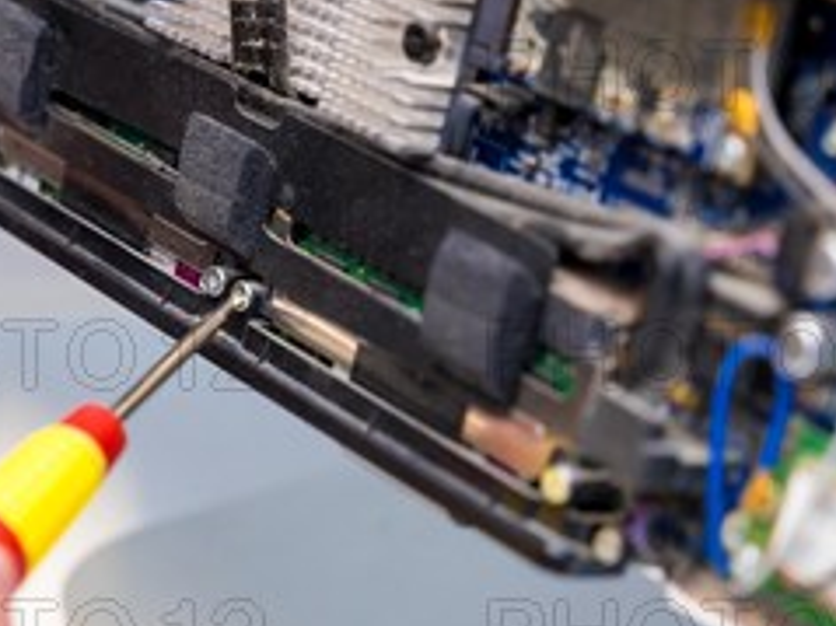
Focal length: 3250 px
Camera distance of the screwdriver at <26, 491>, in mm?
It's roughly 611 mm from the lens.
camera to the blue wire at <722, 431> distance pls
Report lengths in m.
About 0.598 m from the camera.
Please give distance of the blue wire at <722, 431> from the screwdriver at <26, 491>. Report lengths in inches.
It's about 5.1 in.
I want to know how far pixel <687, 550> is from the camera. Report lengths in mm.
Maybe 613 mm.
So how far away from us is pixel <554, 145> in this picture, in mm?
Pixel <554, 145> sits about 639 mm away.
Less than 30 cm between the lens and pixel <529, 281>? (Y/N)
N
